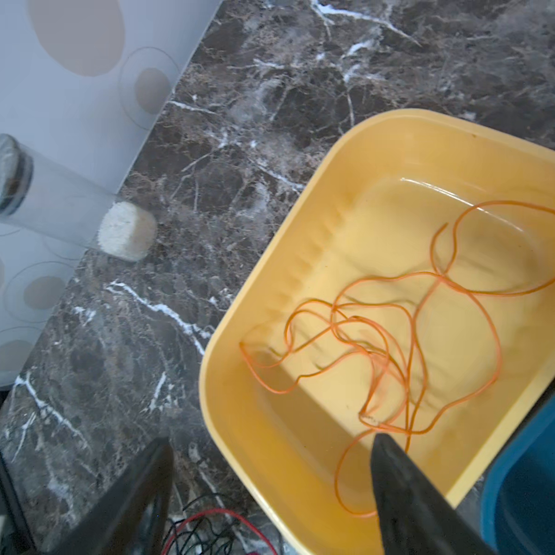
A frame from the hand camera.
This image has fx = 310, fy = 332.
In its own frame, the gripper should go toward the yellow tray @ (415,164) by 109 millimeters to the right and 52 millimeters up.
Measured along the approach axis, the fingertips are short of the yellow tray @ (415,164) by 178 millimeters.
